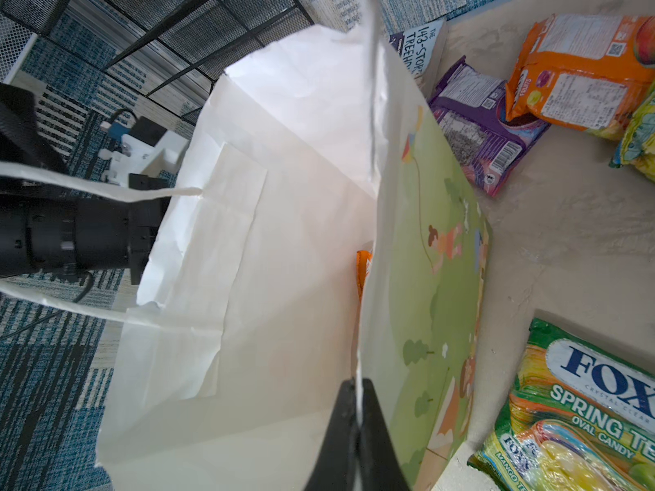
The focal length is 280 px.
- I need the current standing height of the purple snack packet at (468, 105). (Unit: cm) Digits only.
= 3.7
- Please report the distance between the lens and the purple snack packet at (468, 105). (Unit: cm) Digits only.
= 34.0
